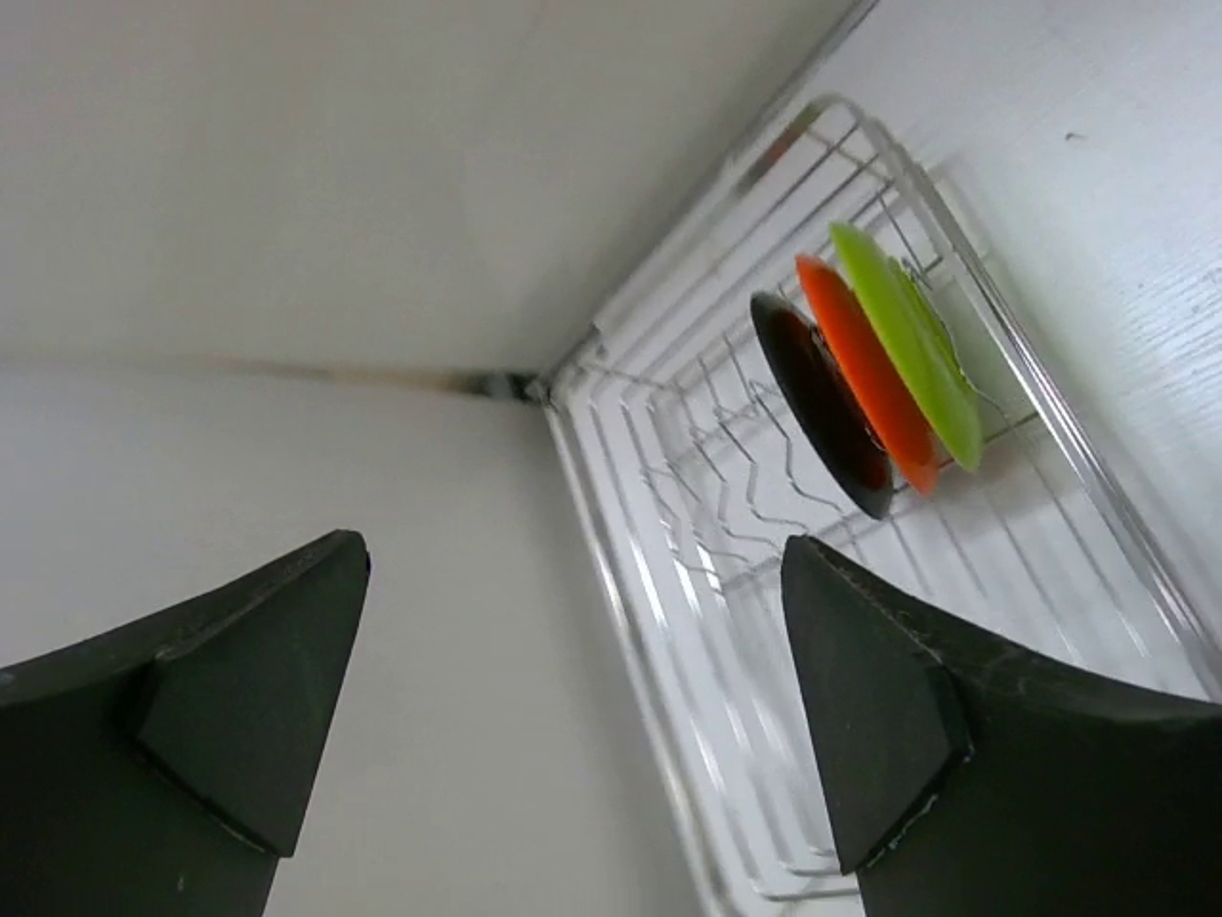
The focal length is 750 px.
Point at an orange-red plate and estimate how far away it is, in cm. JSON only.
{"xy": [871, 373], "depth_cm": 34.6}
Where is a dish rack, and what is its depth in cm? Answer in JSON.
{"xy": [669, 556], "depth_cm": 65.5}
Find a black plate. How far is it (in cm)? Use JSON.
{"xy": [820, 402], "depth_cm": 37.7}
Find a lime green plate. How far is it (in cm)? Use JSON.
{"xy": [907, 335], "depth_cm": 33.8}
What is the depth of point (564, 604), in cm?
74.8
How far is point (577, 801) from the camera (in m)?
0.656
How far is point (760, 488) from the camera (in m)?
0.573
